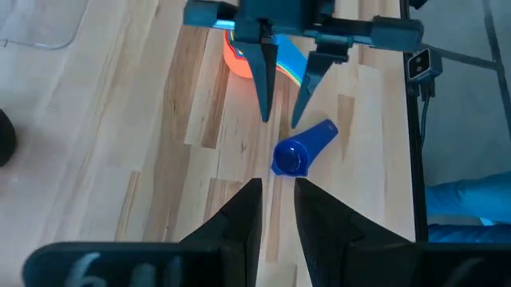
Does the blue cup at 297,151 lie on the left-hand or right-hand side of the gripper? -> right
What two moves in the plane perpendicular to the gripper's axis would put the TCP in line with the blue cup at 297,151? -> 4.6 cm right, then 7.7 cm down
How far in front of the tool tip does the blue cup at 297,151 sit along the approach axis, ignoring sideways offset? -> 24.7 cm
